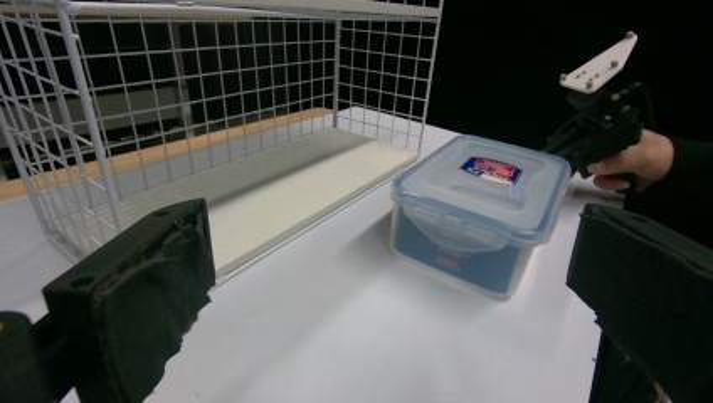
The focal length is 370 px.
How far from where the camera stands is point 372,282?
29.4 centimetres

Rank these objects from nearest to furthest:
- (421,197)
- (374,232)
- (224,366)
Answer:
(224,366) < (421,197) < (374,232)

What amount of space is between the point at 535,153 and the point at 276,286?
0.984 feet

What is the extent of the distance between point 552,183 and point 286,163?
29.3cm

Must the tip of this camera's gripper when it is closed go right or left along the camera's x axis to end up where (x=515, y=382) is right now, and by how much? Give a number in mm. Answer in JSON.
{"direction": "right", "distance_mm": 88}

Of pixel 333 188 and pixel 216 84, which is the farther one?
pixel 216 84

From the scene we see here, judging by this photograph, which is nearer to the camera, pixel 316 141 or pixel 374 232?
pixel 374 232

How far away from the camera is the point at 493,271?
0.278 meters

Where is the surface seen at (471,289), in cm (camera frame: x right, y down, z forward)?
(9.3, 7.1, 29.6)

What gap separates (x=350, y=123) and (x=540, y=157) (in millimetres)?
344

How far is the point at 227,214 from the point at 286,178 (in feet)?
0.308

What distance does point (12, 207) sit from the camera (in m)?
0.349

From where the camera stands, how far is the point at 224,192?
0.378 metres

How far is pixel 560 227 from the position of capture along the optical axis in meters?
0.392

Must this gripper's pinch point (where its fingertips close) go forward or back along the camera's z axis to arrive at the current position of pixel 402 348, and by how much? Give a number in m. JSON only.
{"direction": "forward", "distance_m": 0.127}

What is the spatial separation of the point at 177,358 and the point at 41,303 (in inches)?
4.46

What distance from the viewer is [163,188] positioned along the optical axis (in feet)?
1.228

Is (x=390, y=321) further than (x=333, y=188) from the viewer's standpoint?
No

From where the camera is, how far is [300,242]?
0.335 m

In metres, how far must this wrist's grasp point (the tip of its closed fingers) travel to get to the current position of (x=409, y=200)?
0.181

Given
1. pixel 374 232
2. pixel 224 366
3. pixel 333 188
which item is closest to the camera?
pixel 224 366

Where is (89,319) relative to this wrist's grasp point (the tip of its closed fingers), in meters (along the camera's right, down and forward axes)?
(-0.049, 0.010, -0.060)

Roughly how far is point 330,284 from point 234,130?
1.210ft

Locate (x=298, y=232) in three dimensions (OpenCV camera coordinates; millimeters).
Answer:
(-54, 29, 343)

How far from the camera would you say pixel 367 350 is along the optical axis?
23.6 centimetres

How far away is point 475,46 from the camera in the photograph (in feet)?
2.411

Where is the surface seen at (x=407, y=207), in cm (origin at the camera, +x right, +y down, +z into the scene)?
(4.1, 0.4, 29.5)
